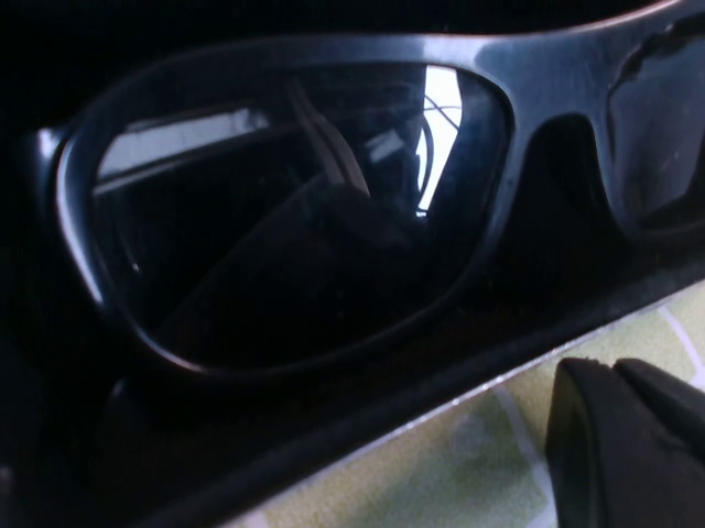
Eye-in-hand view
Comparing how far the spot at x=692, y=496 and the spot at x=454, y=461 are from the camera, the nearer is the spot at x=692, y=496.
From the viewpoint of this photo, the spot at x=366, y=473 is 111 millimetres away.
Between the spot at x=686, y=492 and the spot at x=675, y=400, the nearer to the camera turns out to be the spot at x=686, y=492.
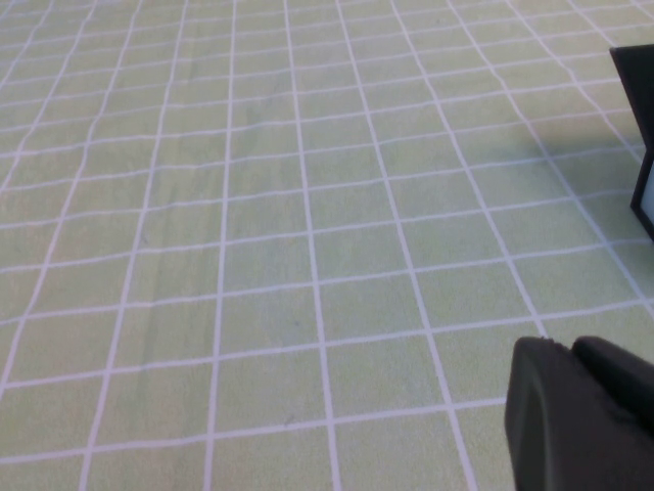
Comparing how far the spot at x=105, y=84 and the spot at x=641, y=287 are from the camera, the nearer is the spot at x=641, y=287.
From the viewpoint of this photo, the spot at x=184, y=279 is 330 millimetres away.
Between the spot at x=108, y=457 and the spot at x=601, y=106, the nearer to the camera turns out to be the spot at x=108, y=457.
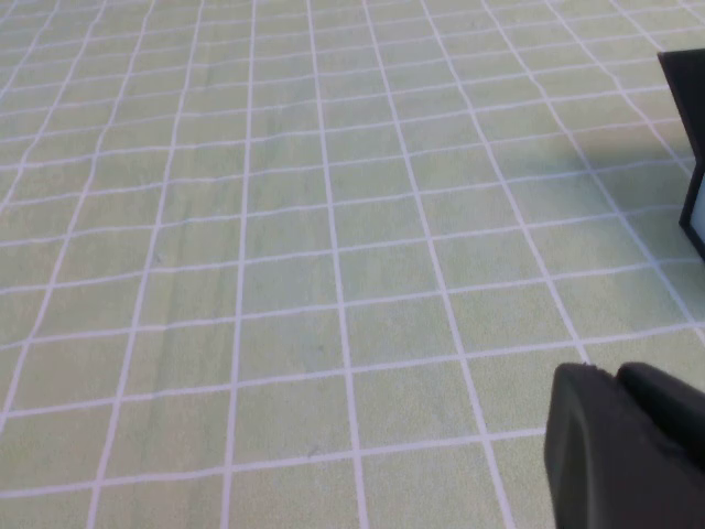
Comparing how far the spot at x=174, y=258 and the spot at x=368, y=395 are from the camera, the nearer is the spot at x=368, y=395.
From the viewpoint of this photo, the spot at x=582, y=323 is 293 millimetres away.
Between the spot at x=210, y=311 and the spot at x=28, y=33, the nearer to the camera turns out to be the spot at x=210, y=311.
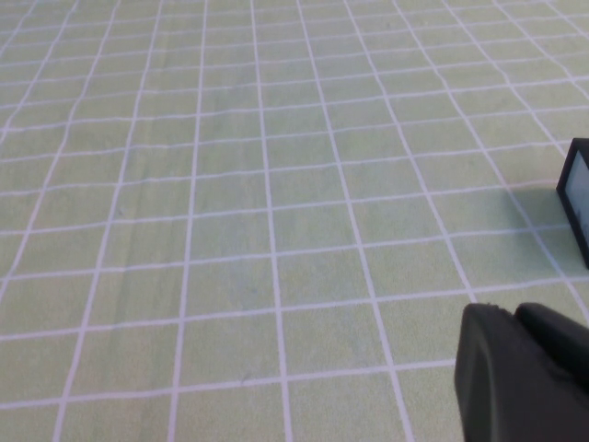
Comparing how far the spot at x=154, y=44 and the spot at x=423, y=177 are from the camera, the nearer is the spot at x=423, y=177.
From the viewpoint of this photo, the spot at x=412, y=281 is 295 millimetres away.
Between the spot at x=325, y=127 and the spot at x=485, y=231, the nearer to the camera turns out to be the spot at x=485, y=231.
